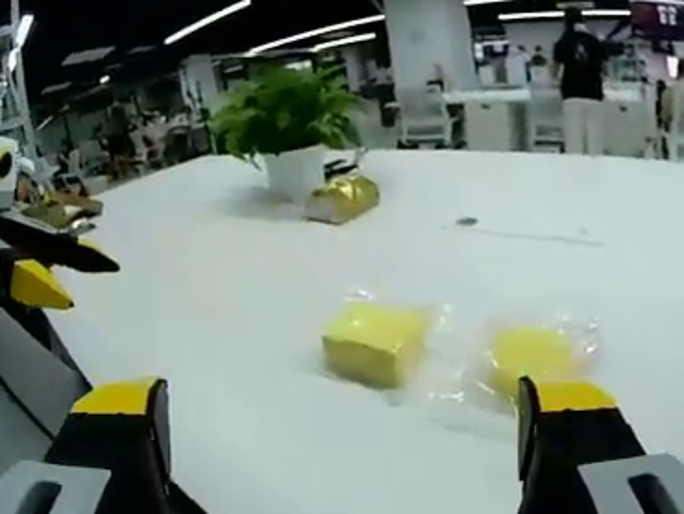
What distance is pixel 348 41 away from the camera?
5.118 meters

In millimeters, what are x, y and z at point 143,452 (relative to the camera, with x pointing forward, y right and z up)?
(73, -44, -46)

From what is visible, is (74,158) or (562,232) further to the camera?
(74,158)

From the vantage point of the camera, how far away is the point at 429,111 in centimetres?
336.5

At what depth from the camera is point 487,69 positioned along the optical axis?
4.886 metres

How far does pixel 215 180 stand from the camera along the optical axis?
138.1cm

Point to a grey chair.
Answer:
(24, 385)

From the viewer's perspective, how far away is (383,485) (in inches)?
10.17

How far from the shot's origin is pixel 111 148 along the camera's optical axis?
16.086ft

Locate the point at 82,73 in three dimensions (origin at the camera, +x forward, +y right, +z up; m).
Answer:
(4.434, -3.943, 2.641)

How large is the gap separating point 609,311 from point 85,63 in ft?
21.343

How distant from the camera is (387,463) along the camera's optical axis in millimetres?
278

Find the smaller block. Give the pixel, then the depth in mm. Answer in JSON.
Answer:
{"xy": [540, 352], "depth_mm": 301}

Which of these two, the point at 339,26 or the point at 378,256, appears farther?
the point at 339,26

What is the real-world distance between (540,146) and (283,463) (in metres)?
3.270

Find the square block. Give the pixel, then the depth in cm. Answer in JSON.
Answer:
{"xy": [376, 341], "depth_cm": 36.1}

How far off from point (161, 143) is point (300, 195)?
191.17 inches

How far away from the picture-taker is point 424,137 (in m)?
3.489

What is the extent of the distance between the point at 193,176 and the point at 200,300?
1144mm

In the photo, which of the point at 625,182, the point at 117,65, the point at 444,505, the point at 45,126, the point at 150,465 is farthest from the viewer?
the point at 117,65
